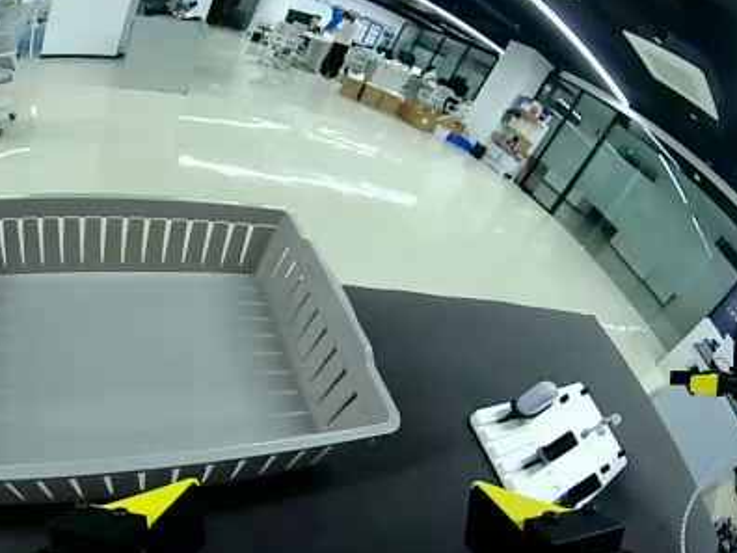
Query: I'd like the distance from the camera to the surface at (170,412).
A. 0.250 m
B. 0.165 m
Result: A.
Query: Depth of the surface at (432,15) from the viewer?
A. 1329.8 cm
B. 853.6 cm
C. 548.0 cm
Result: C.
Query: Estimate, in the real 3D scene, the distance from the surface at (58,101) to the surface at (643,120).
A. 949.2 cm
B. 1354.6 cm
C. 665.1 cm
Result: C.
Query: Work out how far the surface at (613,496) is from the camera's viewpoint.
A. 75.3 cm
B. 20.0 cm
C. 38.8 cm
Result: C.
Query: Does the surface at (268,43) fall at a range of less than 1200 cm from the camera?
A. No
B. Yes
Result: B.
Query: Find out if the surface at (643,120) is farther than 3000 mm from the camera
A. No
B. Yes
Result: B.
